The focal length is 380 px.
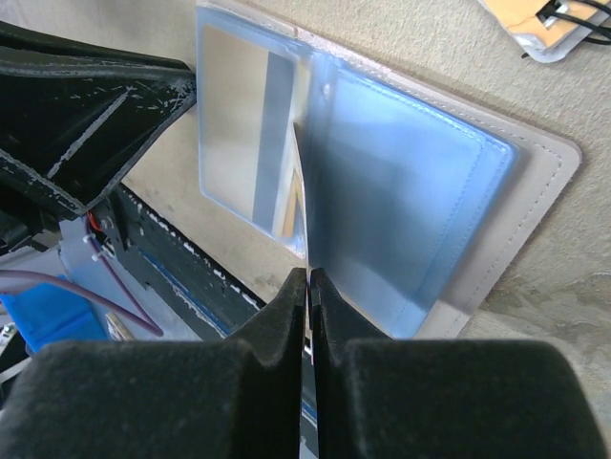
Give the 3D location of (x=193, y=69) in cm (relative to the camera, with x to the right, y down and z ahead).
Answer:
(-6.1, -8.4, 19.0)

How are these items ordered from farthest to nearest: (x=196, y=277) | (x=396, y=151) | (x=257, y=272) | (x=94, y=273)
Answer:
(x=94, y=273)
(x=196, y=277)
(x=257, y=272)
(x=396, y=151)

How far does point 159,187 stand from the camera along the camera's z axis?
289 mm

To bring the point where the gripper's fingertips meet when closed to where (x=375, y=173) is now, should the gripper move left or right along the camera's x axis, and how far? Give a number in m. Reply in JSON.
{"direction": "right", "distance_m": 0.025}

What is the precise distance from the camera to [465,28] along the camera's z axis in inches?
3.95

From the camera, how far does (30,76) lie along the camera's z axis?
133 millimetres

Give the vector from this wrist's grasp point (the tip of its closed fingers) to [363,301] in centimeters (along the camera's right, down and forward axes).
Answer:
(2.5, 1.6, 2.7)

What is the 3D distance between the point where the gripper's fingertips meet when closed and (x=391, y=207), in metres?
0.041

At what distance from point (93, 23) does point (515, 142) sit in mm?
270

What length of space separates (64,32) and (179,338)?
302 millimetres

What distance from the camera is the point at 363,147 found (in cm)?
13.7

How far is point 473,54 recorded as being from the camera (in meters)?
0.102

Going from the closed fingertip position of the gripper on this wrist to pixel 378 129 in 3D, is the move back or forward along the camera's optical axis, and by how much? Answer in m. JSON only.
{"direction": "back", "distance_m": 0.021}

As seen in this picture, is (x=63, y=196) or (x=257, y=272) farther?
(x=257, y=272)

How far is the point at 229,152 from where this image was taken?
186 millimetres

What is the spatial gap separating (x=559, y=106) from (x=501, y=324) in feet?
0.249

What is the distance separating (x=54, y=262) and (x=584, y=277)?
0.919 meters

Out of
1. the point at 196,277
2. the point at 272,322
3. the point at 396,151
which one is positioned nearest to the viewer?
the point at 272,322

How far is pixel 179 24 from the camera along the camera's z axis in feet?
0.601

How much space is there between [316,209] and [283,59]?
0.060 m

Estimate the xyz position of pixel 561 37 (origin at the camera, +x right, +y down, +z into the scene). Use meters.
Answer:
(0.052, -0.041, 0.077)

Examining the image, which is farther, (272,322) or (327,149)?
(327,149)

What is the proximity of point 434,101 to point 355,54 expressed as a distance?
3.2 cm

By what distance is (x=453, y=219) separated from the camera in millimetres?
125

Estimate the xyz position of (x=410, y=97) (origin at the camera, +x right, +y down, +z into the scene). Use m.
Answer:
(0.031, -0.043, 0.117)

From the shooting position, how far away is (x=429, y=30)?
107 millimetres
